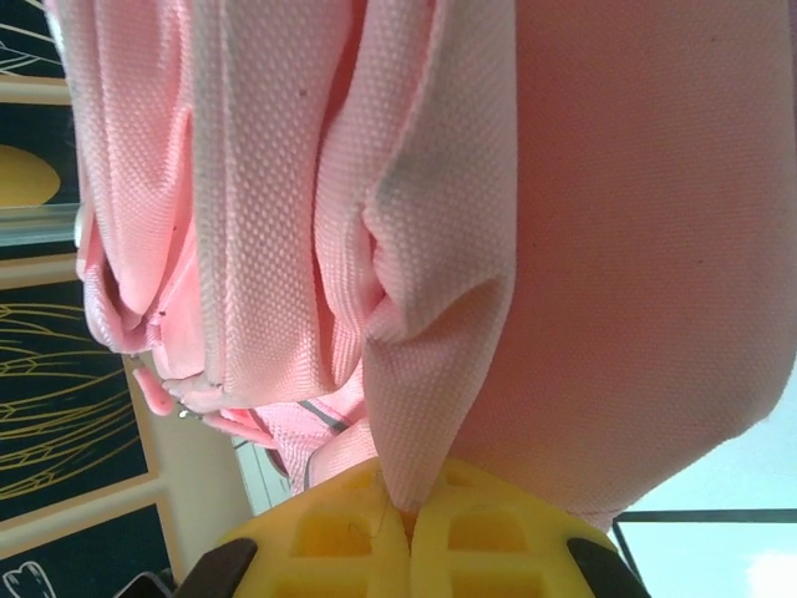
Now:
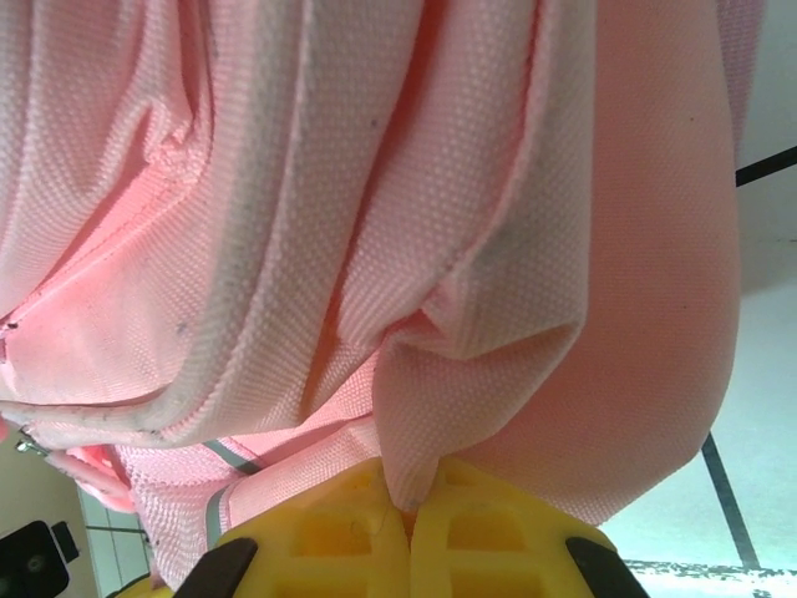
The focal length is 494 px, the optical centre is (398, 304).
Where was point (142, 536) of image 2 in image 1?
hidden
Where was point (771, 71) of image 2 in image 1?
out of view
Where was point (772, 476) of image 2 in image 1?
out of view
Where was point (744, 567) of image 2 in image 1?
out of view
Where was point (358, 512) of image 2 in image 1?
on the gripper
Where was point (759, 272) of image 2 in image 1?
out of view
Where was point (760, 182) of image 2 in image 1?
out of view
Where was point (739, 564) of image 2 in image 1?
out of view
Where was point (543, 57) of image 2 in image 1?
out of view
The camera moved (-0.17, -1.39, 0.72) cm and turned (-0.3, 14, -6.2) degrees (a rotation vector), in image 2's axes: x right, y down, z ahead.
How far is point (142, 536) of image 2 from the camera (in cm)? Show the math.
Match in image 1: hidden, so can't triangulate
Estimated depth ~ 45.9 cm
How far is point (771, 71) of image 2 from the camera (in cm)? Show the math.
Match in image 1: out of view, so can't triangulate
Estimated depth ~ 11.6 cm
